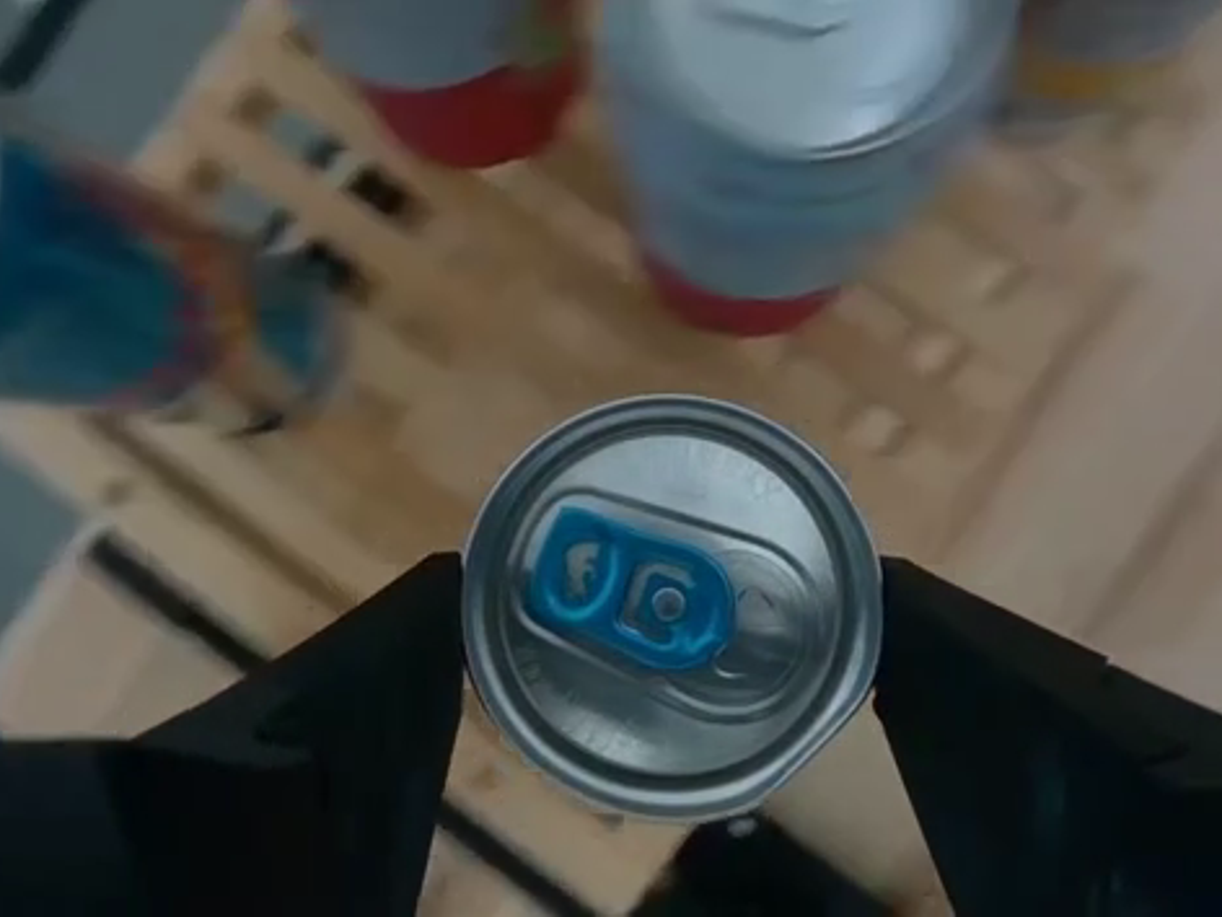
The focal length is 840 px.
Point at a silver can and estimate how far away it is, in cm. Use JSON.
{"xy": [674, 566], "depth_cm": 10.5}
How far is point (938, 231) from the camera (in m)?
0.24
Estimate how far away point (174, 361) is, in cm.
17.4
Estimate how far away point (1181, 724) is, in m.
0.06
